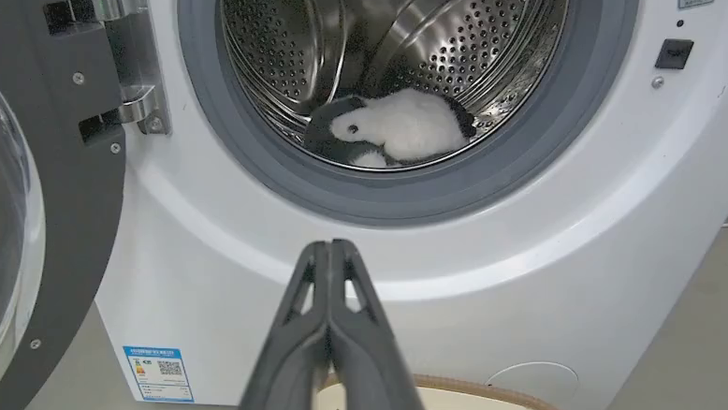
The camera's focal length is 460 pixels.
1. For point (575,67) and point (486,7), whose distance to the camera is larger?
Point (486,7) is farther.
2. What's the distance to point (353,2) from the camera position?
Looks like 680 millimeters.
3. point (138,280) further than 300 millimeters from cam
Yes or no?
Yes.
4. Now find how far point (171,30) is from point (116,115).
Roughly 78 millimeters in a straight line.
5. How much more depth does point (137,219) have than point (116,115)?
About 82 millimeters.
